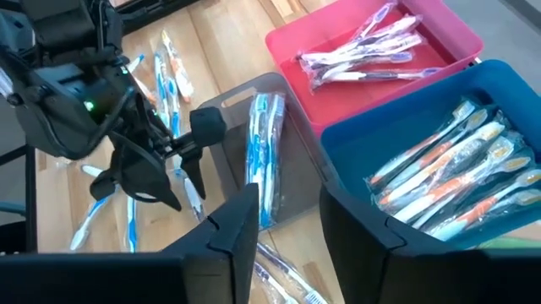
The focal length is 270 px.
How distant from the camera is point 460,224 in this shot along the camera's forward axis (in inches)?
12.61

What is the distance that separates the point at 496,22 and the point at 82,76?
72.22 inches

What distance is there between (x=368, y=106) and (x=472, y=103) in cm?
16.0

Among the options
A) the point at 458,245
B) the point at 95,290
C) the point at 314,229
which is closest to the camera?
the point at 95,290

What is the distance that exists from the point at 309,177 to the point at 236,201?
318 mm

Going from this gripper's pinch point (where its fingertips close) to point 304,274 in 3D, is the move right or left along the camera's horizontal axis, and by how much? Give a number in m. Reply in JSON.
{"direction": "right", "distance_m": 0.035}

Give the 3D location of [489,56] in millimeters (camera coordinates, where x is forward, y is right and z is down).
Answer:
(1324, 1070, -453)

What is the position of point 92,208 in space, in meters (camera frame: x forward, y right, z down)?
(0.434, -0.282, 0.094)

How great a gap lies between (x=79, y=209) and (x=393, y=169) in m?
0.49

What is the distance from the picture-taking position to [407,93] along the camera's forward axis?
35.4 centimetres

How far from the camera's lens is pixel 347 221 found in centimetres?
7.7

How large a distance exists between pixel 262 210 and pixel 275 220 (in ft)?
0.12

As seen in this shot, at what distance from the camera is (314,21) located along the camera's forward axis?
1.437ft

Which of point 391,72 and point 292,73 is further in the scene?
point 292,73

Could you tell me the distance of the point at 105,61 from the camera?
10.66 inches

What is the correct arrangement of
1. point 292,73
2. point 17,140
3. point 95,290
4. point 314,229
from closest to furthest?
point 95,290 < point 314,229 < point 292,73 < point 17,140

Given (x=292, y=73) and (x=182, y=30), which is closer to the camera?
(x=292, y=73)

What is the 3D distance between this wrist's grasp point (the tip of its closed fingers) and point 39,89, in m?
0.24

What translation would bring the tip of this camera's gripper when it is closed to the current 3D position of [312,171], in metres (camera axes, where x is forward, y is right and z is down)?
(0.290, 0.051, 0.014)

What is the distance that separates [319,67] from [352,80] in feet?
0.18

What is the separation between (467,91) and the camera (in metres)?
0.39

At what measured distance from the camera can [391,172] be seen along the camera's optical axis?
0.37 metres

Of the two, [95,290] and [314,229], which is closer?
[95,290]

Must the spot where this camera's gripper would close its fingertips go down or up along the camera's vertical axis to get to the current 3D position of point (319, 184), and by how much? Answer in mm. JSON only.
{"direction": "down", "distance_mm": 31}

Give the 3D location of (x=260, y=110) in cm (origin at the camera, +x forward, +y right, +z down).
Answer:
(39.2, -1.3, -5.6)

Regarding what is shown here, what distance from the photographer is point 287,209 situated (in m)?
0.39

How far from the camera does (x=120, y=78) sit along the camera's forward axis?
0.942ft
